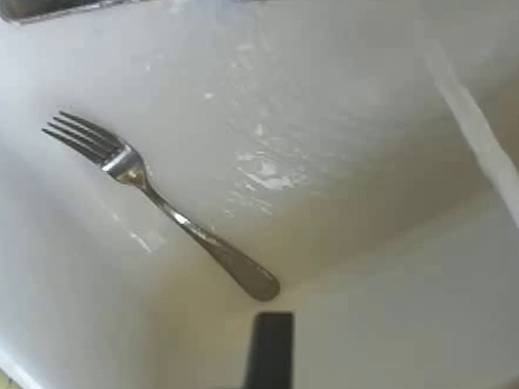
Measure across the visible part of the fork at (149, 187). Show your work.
True size ≈ 20.6 cm
Opposite edges: (57, 114), (278, 290)
Apparent size = √((278 − 57)² + (290 − 114)²) = 283 px
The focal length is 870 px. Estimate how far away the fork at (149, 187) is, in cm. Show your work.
Distance from the camera = focal length × true size ÷ apparent size = 870 × 20.6 ÷ 283 = 63.3 cm
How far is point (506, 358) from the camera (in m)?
0.549
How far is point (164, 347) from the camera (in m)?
0.646
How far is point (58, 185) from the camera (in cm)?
59.3
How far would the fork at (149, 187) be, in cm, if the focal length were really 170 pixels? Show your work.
Distance from the camera = focal length × true size ÷ apparent size = 170 × 20.6 ÷ 283 = 12.4 cm
